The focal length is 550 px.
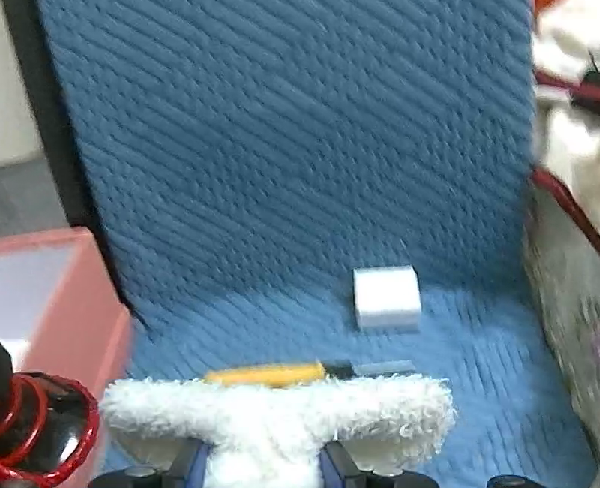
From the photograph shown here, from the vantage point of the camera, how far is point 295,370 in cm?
41.7

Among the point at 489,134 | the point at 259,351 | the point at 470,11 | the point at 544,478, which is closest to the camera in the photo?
the point at 544,478

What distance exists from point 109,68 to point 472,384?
0.362m

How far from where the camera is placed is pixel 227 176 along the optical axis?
43.7 centimetres

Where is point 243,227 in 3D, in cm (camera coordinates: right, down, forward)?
(-4.7, -1.4, 46.3)

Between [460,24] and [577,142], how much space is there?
119 millimetres

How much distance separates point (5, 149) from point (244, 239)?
0.721 ft

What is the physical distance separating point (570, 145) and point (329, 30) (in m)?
0.192

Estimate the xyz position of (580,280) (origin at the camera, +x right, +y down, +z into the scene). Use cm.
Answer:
(20.5, 2.1, 36.8)

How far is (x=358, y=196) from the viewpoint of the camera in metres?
0.448

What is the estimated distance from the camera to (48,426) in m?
0.200

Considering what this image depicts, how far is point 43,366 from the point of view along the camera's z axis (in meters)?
0.333

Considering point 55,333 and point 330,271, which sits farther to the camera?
point 330,271

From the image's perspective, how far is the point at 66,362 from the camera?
1.195ft

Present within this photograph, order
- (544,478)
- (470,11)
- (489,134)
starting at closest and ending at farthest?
(544,478) → (470,11) → (489,134)

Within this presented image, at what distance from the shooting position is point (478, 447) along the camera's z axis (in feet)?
1.175

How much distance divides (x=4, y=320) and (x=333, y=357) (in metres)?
0.322

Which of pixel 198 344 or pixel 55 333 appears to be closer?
pixel 55 333

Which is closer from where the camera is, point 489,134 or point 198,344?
point 489,134

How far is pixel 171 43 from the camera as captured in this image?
1.242 ft

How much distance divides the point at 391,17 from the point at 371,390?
30.9 cm

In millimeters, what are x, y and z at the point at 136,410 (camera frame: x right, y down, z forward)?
(-44, 44, 140)

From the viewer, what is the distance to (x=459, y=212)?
1.468 feet
